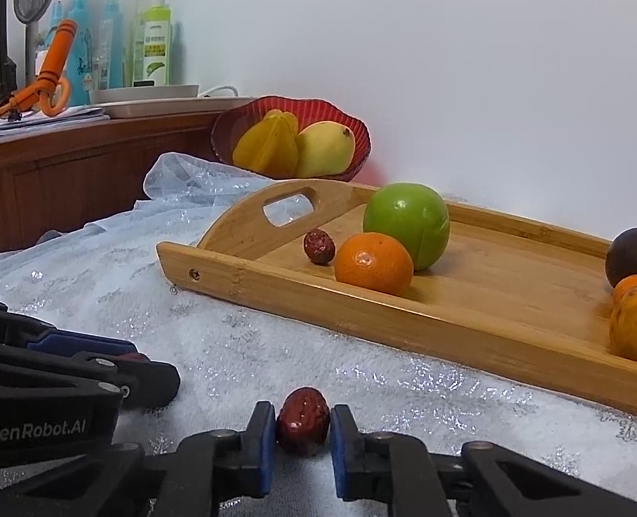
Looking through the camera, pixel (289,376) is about 20 cm away.
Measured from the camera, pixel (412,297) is 26 cm away.
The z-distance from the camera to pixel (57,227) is 43 cm.
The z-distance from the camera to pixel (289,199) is 39 cm.
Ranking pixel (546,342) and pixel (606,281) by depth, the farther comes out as pixel (606,281).
